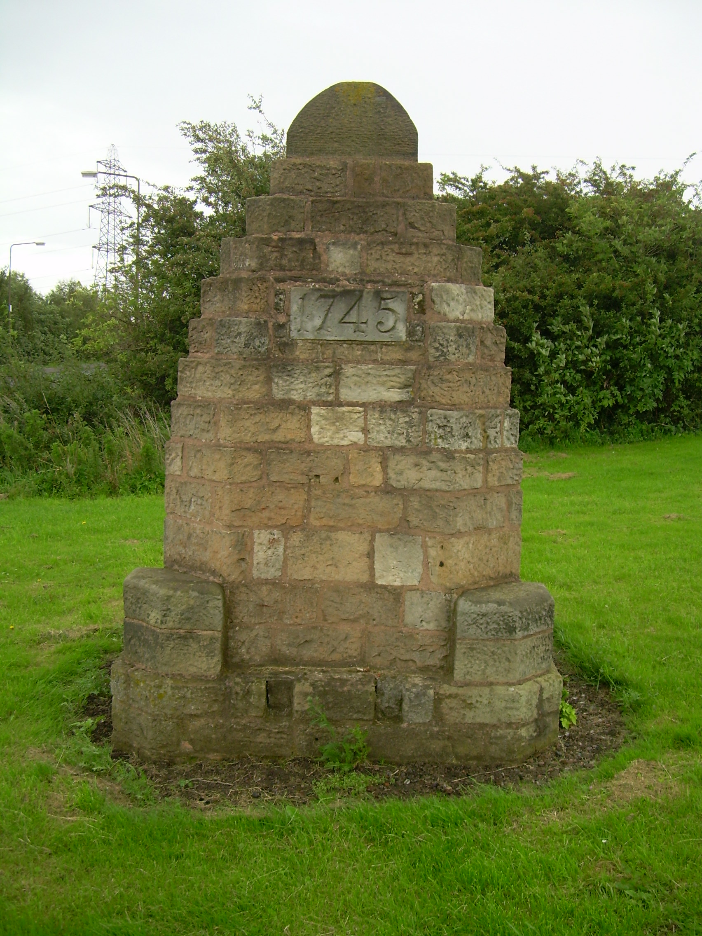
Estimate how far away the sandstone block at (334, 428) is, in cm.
423.7
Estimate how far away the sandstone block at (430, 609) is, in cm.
428.1
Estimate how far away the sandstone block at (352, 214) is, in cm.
444.6
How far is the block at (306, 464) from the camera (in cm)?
456.6
